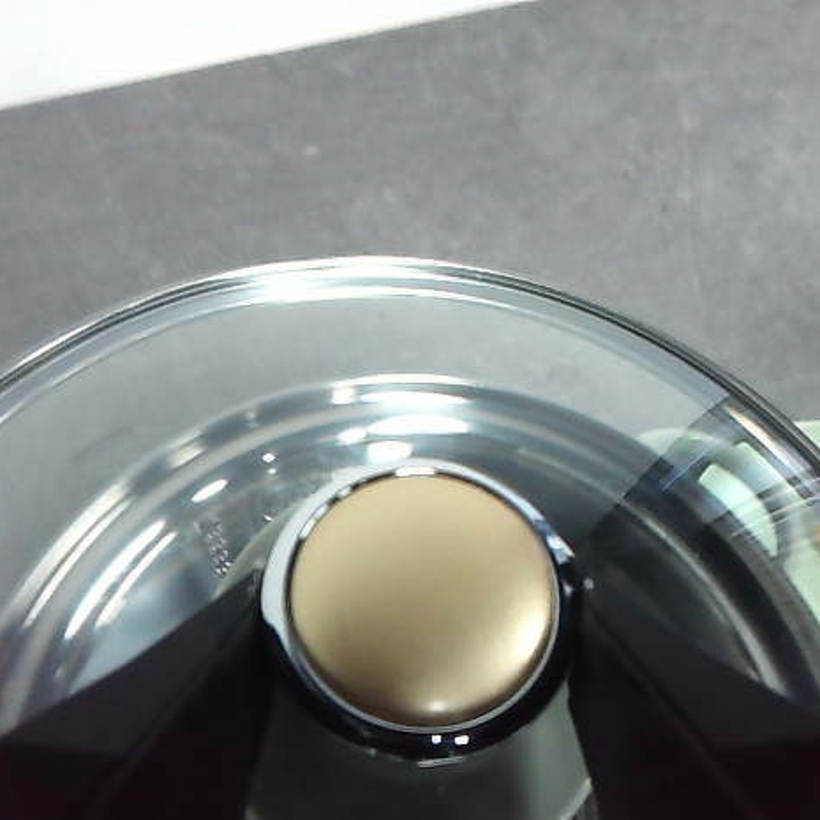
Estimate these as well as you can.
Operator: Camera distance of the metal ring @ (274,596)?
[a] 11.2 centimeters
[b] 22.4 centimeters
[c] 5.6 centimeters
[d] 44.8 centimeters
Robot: a
